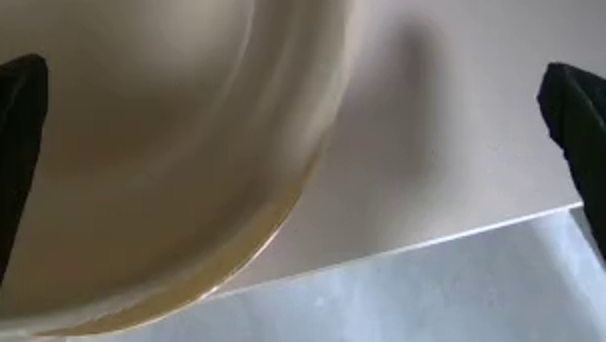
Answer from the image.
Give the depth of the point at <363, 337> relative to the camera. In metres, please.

0.616 metres

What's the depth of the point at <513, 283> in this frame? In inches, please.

23.9 inches

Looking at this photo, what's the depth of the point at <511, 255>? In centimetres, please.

61.1 centimetres

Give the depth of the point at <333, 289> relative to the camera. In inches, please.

24.6 inches

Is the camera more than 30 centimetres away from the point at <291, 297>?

Yes

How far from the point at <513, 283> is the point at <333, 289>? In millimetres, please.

158 millimetres

